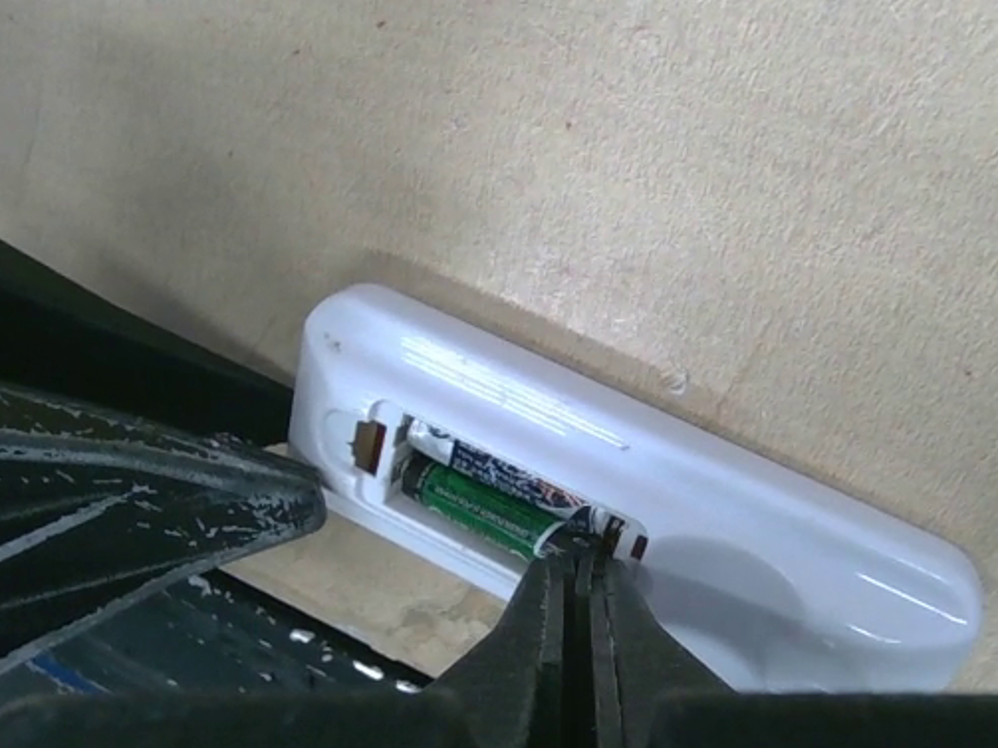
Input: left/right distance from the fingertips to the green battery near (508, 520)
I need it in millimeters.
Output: 13 millimeters to the left
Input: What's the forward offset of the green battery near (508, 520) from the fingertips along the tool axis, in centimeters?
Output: 1.2 centimeters
